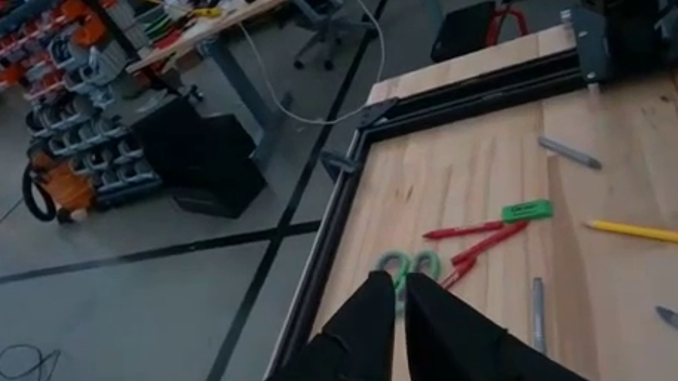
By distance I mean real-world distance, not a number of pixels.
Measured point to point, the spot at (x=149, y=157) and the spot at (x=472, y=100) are 205.8 cm apart.
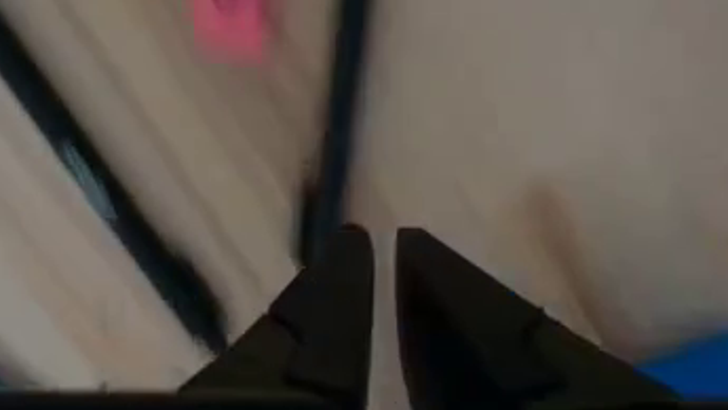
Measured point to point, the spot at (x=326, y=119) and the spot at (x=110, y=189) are 6.7 cm apart.
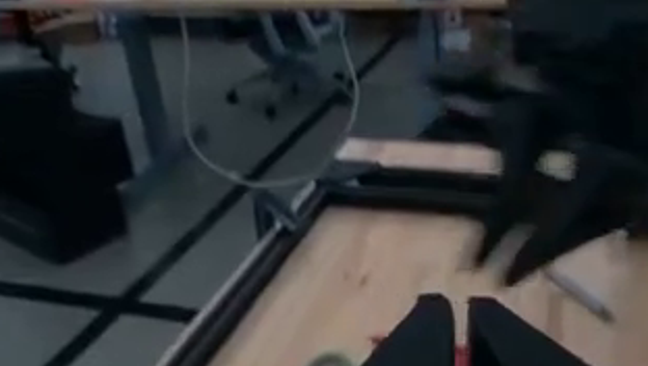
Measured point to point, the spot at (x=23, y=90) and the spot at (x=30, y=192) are 38.6 cm apart.
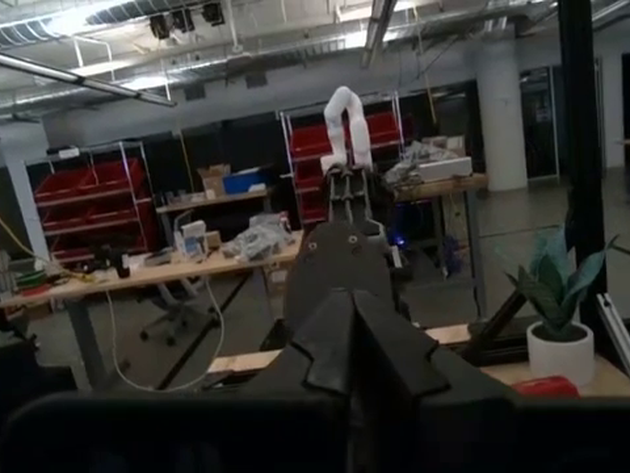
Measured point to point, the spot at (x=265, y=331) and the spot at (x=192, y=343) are 58.0 cm apart.
